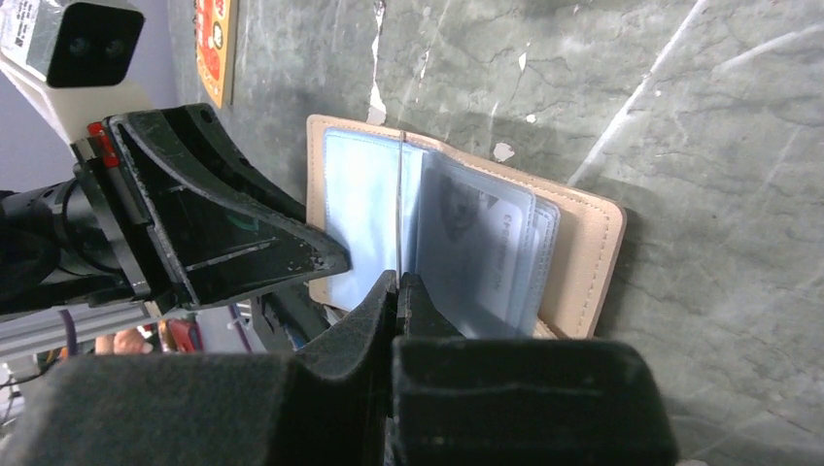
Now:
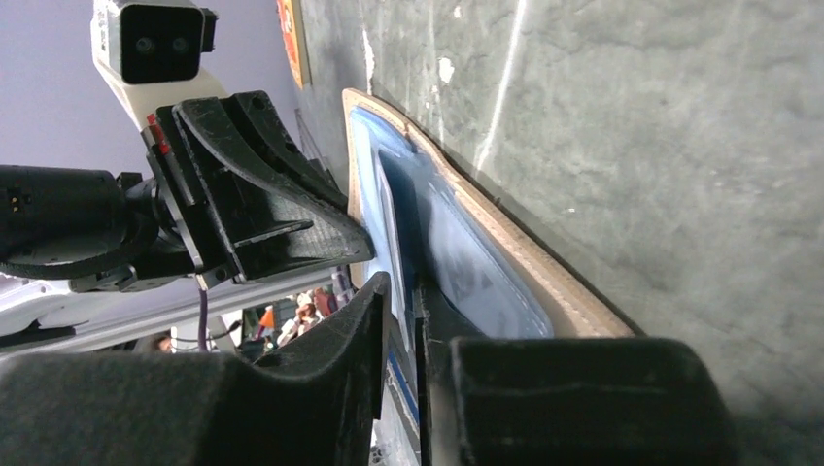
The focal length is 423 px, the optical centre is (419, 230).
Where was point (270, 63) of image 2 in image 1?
[154, 65]
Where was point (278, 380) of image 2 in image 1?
on the gripper
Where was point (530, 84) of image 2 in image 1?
[603, 184]
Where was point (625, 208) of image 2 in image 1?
[675, 269]
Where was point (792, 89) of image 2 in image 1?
[790, 227]
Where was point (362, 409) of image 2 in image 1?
on the gripper
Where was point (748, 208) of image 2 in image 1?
[760, 276]
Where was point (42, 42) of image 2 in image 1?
out of view
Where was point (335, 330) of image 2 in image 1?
on the gripper
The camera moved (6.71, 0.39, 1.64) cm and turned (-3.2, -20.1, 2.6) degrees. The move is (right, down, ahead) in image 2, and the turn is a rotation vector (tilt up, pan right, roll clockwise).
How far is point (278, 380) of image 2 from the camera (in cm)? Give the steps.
Match in image 1: it moves with the camera, so can't triangulate
Depth ~ 4.3 cm
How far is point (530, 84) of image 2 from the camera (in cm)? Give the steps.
Match in image 1: (603, 184)
Lens distortion: small
Without the rotation = (603, 184) rotated by (3.2, 20.1, -2.6) degrees = (821, 129)
Disparity in x = 821 - 530 = 291 px
Pixels from centre = 821 - 419 = 402 px
Depth = (focal length * move right - pixels from centre * move ahead) / disparity = (423 * 6.71 - 402 * 1.64) / 291 = (2838.33 - 659.28) / 291 = 2179.05 / 291 = 7.5 cm
